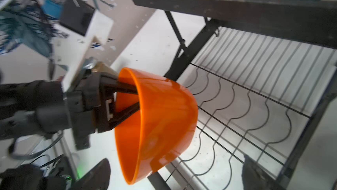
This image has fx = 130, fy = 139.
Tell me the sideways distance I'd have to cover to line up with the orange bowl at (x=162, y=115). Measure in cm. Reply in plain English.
In the left-right direction, the orange bowl at (x=162, y=115) is displaced from the claw by 1.1cm left.

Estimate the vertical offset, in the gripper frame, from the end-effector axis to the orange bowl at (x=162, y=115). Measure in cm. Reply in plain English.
To line the gripper up with the orange bowl at (x=162, y=115) in its own frame, it must move 1.5cm up.

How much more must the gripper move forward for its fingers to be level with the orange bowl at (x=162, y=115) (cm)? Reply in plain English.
Only counting the approach direction, the orange bowl at (x=162, y=115) is forward of the fingertip plane by 3.4cm.

